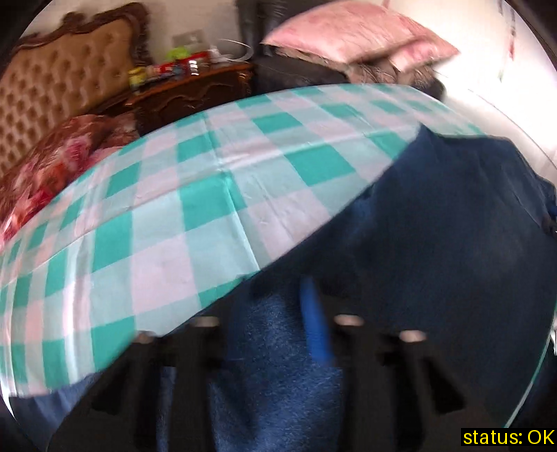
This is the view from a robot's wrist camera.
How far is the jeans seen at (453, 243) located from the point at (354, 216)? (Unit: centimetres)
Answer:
8.5cm.
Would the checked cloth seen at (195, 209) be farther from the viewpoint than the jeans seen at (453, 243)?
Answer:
Yes.
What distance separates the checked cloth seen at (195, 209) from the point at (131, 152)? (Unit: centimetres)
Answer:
21.9cm.
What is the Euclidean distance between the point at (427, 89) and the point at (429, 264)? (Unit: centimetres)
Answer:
107.3cm.
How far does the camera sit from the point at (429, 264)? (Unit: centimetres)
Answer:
11.8cm.
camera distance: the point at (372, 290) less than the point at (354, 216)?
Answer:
Yes.
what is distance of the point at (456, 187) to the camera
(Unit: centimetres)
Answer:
15.5cm.
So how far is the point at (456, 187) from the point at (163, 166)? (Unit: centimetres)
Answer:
33.1cm.
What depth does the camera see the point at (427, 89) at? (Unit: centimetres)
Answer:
67.3cm.
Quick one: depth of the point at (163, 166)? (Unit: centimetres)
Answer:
23.5cm.
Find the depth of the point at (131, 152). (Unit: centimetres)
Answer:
27.7cm.
